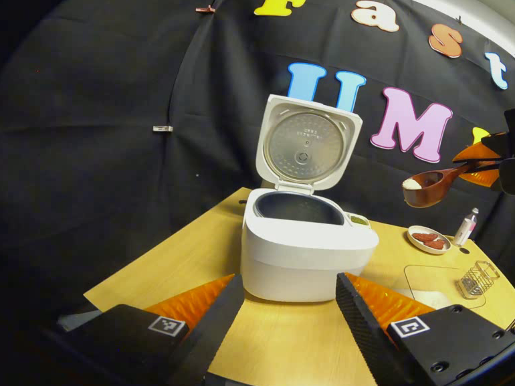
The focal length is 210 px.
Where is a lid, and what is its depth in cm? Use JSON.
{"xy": [308, 130], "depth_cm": 49.9}
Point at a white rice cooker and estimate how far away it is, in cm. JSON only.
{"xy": [308, 241], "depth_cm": 29.7}
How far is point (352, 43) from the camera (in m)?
0.698
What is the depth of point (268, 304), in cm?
32.8
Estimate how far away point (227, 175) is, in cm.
90.7
